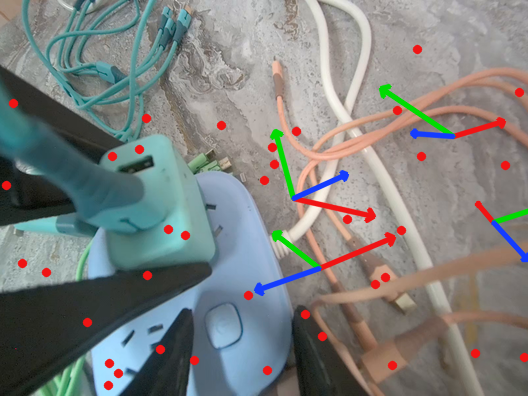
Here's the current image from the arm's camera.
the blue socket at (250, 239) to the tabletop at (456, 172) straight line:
11.9 cm
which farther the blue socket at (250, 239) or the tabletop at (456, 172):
the tabletop
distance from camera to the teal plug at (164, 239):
6.4 cm
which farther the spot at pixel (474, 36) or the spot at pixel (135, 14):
the spot at pixel (135, 14)
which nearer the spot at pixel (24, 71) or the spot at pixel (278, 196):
the spot at pixel (278, 196)
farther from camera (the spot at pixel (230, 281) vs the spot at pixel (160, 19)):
the spot at pixel (160, 19)
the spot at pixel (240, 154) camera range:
15.4 cm
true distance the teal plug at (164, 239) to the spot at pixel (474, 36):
21.8 cm
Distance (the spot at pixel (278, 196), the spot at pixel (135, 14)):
24.9 cm
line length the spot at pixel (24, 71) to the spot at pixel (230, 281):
33.6 cm
